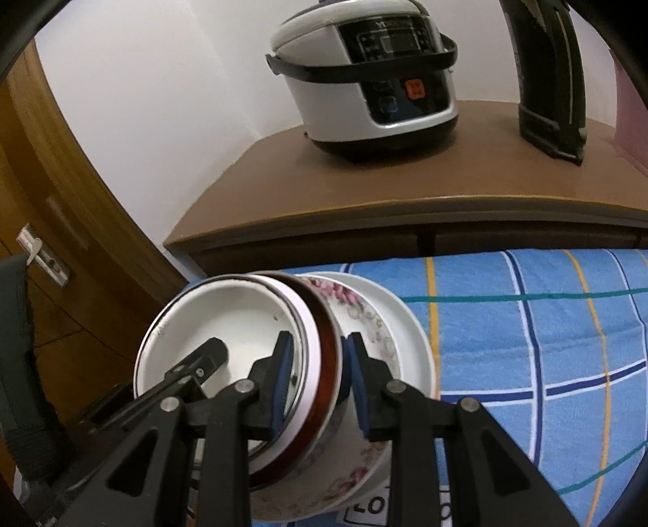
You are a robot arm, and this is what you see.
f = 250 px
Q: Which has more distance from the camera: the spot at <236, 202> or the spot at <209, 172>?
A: The spot at <209, 172>.
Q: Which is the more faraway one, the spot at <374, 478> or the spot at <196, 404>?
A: The spot at <374, 478>.
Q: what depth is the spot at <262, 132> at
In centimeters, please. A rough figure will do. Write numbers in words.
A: Fifty-six centimetres.
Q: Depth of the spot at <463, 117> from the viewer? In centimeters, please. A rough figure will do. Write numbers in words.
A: Twenty-nine centimetres.
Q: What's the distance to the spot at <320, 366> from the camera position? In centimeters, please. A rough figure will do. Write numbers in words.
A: Nine centimetres.
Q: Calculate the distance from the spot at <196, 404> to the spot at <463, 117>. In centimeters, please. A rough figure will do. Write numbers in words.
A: Forty-eight centimetres.
